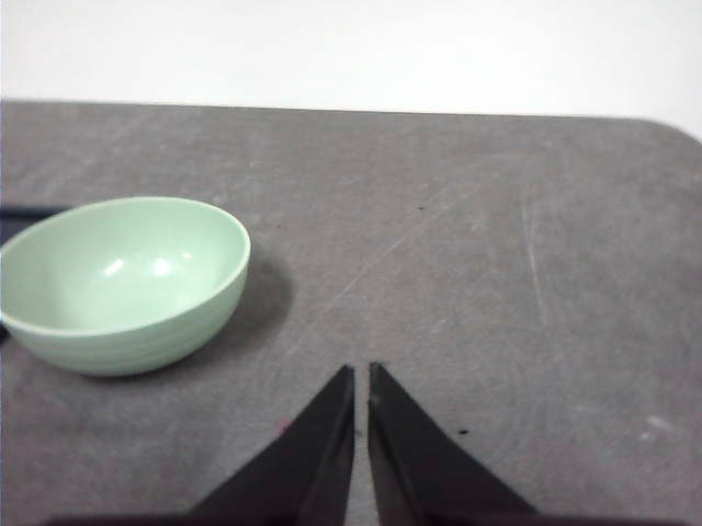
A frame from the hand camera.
What's the camera depth reading for the green bowl @ (x=123, y=282)?
a: 1199 millimeters
b: 640 millimeters
c: 342 millimeters
d: 2245 millimeters
c

What's the camera depth reading for the spot at pixel (x=602, y=312)?
a: 219 millimeters
b: 337 millimeters
c: 518 millimeters
b

What's the camera depth reading for the spot at pixel (x=126, y=123)?
a: 618 millimeters
b: 366 millimeters
a

What's the camera depth reading for the spot at pixel (x=451, y=214)?
a: 809 millimeters
b: 449 millimeters
c: 1457 millimeters
d: 2625 millimeters
b

What's the camera depth reading for the spot at pixel (x=365, y=42)?
a: 651 millimeters
b: 434 millimeters
a

